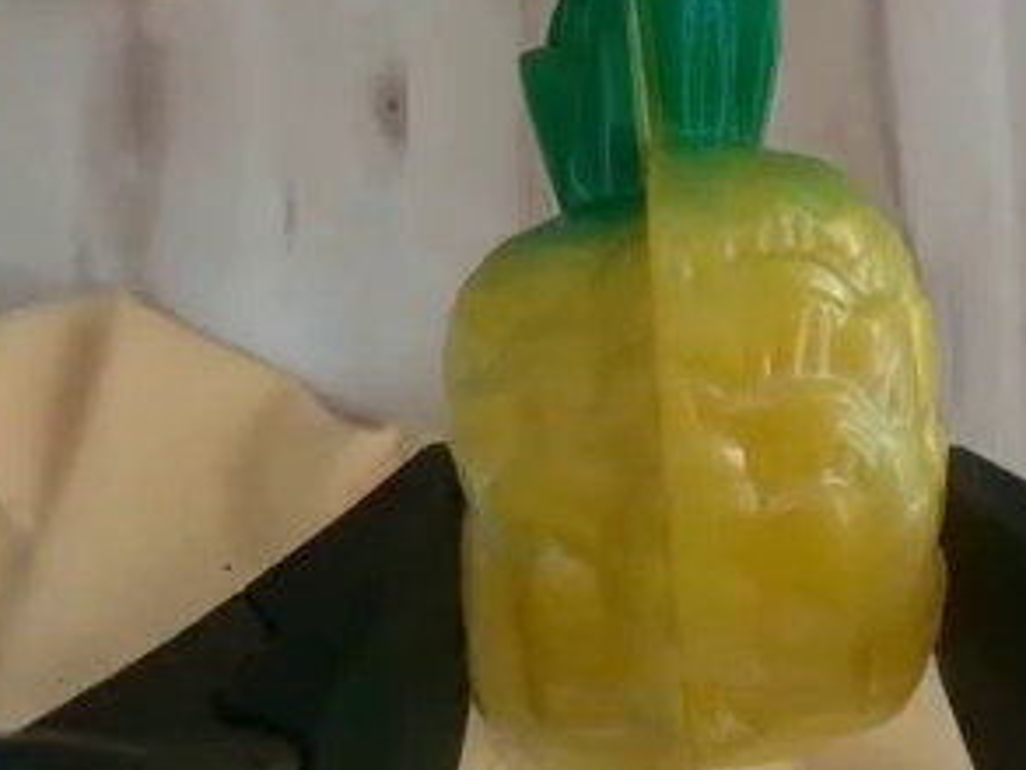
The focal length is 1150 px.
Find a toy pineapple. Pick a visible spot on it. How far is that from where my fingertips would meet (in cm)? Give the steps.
Where the fingertips would meet: at (724, 494), depth ≈ 10.9 cm
Toy pineapple: at (688, 355), depth ≈ 8.7 cm
Ahead = object depth - fingertip depth = 8.7 - 10.9 = -2.2 cm
Right of the fingertips ≈ -0.5 cm
Down from the fingertips ≈ -1.4 cm
Straight-line distance = sqrt(ahead^2 + right^2 + down^2) = sqrt((-2.2)^2 + (-0.5)^2 + (-1.4)^2) = 2.7 cm
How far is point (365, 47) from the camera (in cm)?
31.8
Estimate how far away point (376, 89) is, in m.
0.317
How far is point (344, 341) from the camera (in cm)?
31.2
